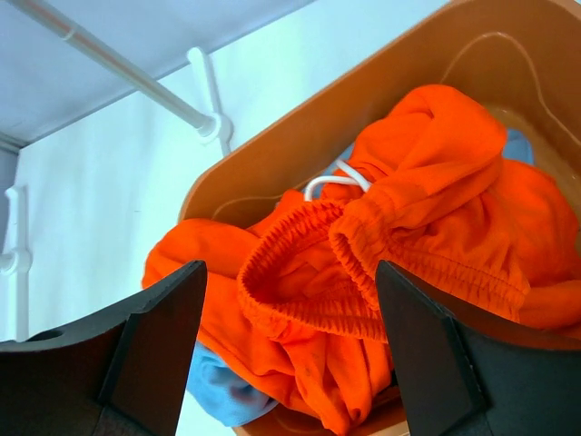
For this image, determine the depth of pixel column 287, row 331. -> 11.3 inches.
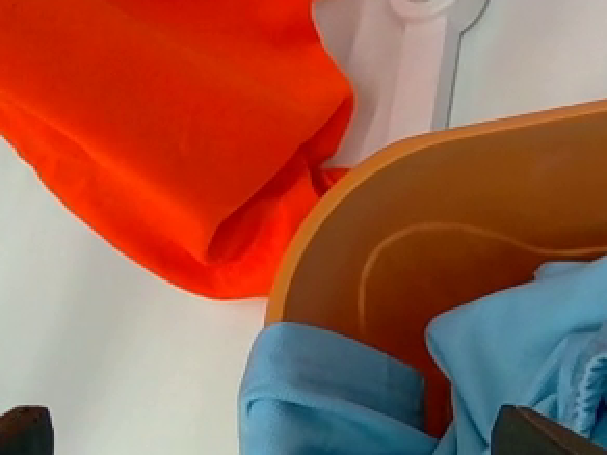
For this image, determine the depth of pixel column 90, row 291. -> 23.1 inches.
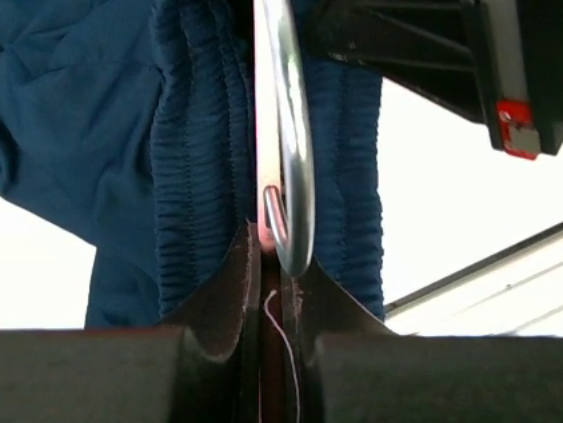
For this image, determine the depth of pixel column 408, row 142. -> 15.5 inches.
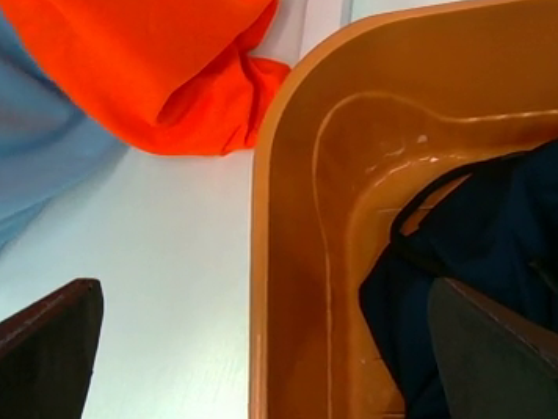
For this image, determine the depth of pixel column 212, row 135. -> 17.6 inches.
